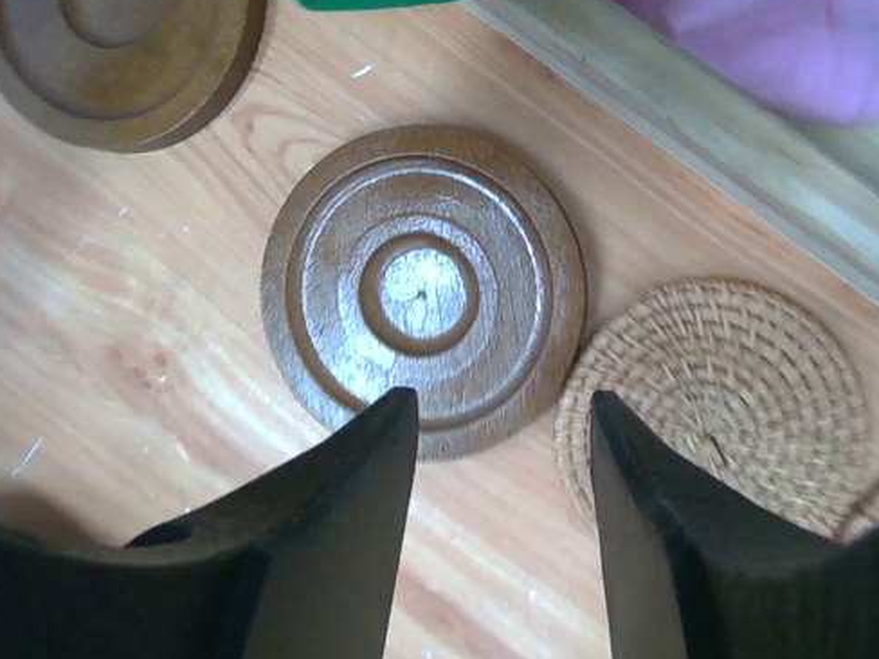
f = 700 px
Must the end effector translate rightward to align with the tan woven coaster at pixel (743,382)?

yes

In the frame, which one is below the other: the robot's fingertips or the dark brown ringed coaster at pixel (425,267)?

the robot's fingertips

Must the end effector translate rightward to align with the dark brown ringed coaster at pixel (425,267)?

no

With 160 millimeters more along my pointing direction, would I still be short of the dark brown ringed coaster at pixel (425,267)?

no

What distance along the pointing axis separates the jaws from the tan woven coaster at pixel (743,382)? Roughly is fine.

5 centimeters

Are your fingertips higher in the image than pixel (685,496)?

yes

